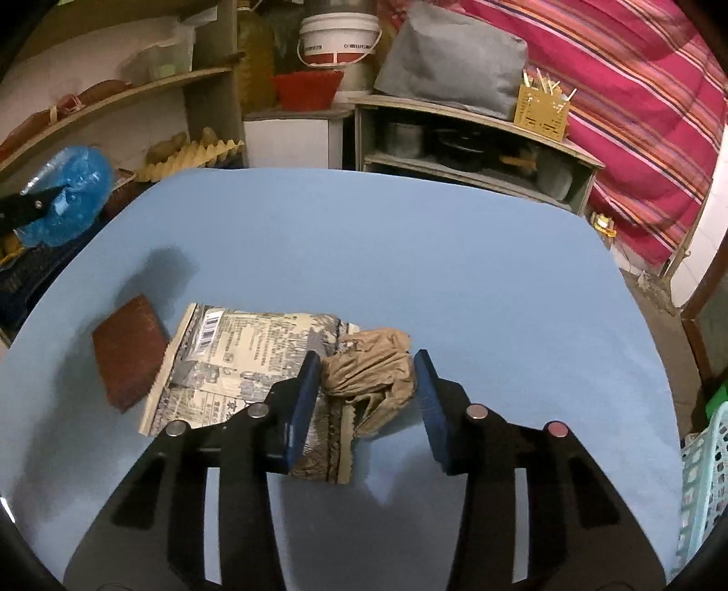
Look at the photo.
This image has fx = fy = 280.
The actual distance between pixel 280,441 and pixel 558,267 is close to 27.8 centimetres.
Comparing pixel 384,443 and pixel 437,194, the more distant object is pixel 437,194.
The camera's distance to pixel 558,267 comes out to 22.9 centimetres.
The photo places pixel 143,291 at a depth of 19.7 centimetres.
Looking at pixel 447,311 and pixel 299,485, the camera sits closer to pixel 299,485.
